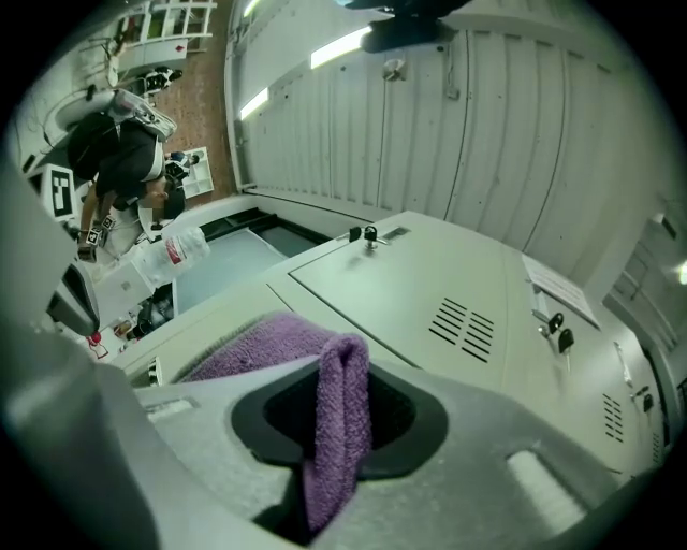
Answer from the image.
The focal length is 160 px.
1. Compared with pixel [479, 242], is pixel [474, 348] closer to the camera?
yes
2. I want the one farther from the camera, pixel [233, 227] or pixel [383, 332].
pixel [233, 227]
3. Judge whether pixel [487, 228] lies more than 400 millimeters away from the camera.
yes
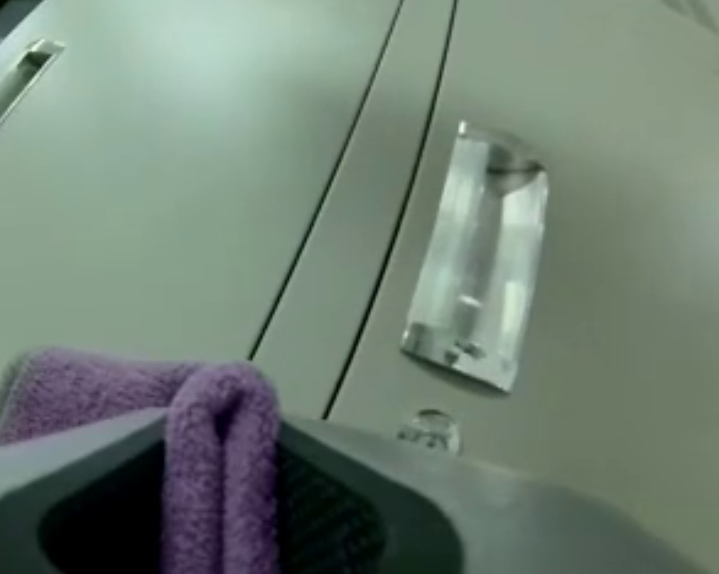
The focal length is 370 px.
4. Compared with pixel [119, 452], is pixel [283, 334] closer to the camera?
no
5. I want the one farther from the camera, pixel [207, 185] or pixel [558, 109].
pixel [558, 109]
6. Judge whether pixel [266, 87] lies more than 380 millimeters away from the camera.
no
